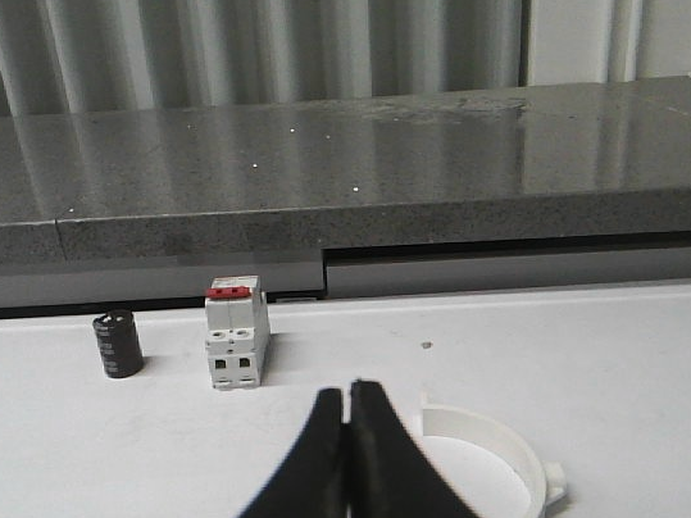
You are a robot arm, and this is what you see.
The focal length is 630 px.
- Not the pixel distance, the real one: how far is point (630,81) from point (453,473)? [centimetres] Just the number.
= 89.8
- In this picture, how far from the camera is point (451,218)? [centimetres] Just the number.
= 56.0
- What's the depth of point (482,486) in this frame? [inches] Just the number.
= 14.7
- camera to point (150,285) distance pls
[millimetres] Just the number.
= 596
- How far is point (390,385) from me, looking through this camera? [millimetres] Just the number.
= 471
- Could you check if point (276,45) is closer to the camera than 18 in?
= No.
